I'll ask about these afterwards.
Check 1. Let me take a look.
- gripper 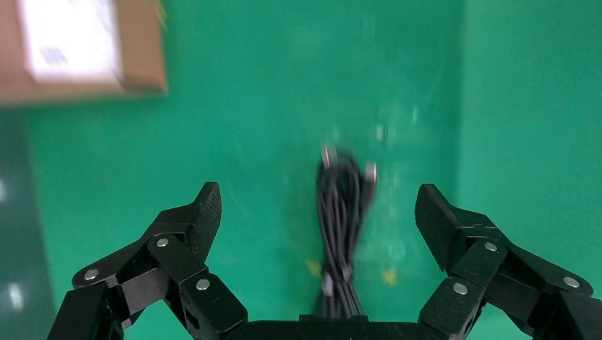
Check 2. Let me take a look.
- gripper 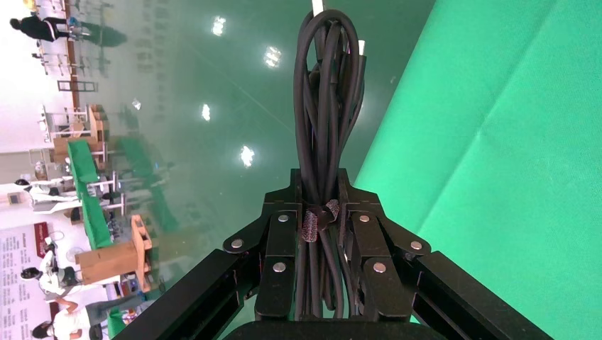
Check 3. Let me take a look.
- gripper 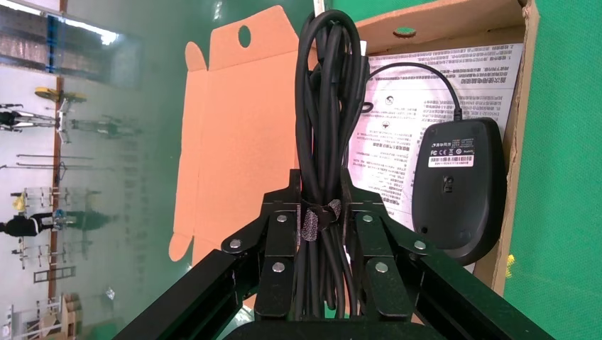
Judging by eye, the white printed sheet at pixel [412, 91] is 0.255 m from the camera.
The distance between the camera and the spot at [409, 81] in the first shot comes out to 0.207 m.
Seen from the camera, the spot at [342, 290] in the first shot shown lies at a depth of 0.247 m.
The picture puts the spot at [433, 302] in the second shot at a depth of 0.097 m.
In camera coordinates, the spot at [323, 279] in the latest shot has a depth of 0.158 m.
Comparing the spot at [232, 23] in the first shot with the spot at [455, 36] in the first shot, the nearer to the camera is the spot at [455, 36] in the first shot.
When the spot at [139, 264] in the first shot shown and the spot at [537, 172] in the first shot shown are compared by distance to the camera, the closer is the spot at [139, 264] in the first shot shown.
